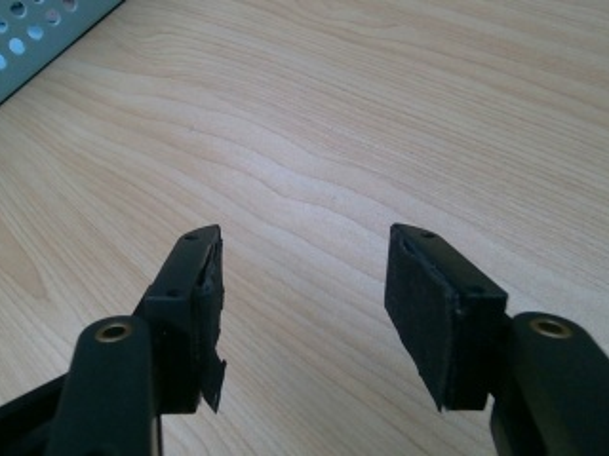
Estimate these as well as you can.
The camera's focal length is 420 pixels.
- the point at column 347, row 325-the point at column 153, row 344 closer to camera: the point at column 153, row 344
- the point at column 392, row 411/the point at column 198, row 386 farther from lens: the point at column 392, row 411
- the point at column 14, row 111 z-depth: 25.0 centimetres
- sensor-to-point at column 328, row 388 distance: 15.5 centimetres
